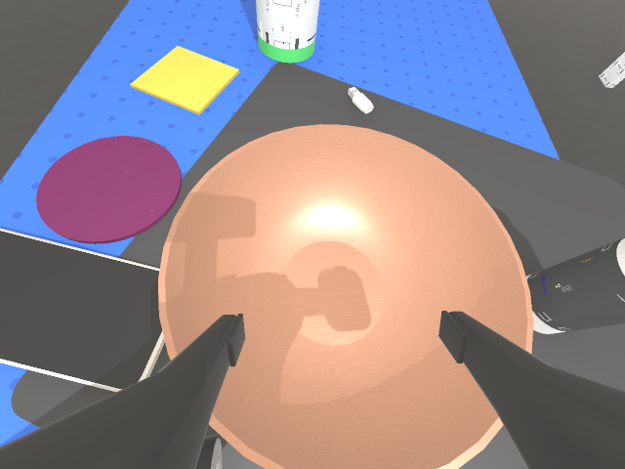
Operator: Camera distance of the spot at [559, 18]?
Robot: 190.5 centimetres
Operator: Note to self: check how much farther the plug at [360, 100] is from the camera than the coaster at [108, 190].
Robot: 7.3 centimetres
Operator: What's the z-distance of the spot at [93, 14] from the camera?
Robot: 134.7 centimetres
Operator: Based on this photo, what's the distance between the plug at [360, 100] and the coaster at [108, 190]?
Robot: 24.8 centimetres
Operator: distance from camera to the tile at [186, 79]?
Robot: 28.6 centimetres
